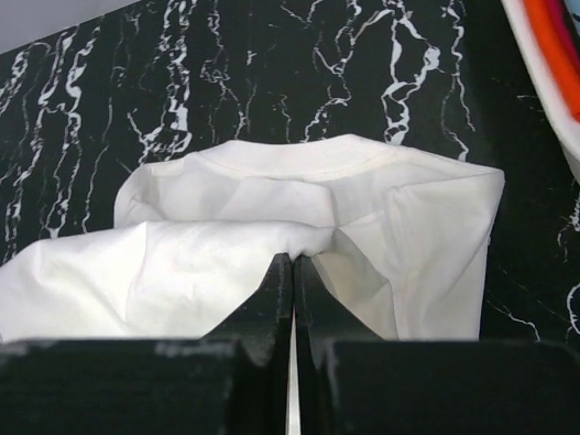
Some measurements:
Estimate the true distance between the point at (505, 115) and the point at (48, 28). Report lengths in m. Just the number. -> 0.528
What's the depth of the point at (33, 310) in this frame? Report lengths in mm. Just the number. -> 228
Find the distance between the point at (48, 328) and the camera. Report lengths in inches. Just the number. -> 8.8
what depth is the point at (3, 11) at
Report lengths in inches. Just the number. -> 19.8
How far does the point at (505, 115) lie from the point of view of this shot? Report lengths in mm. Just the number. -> 279
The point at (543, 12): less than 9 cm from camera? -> no
